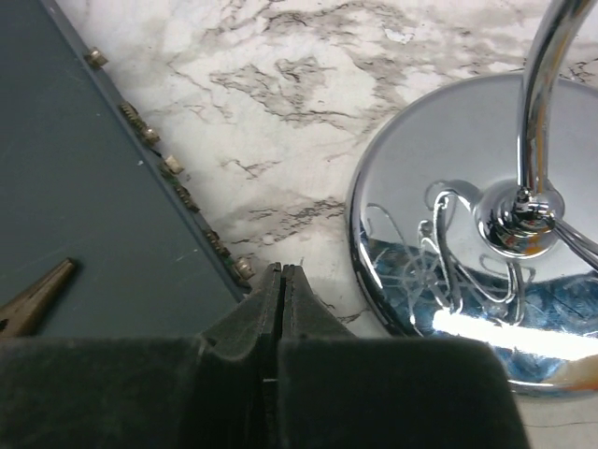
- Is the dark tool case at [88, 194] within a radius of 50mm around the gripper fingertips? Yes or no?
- no
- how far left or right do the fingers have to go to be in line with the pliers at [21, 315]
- left by 114mm
